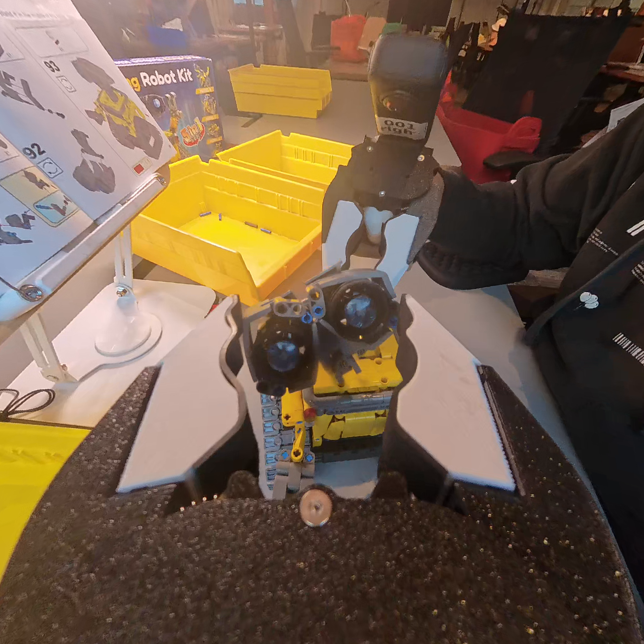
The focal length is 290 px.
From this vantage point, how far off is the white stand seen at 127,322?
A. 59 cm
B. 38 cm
B
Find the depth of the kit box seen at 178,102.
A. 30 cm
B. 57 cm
B
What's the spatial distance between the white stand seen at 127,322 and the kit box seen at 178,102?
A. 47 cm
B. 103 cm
A
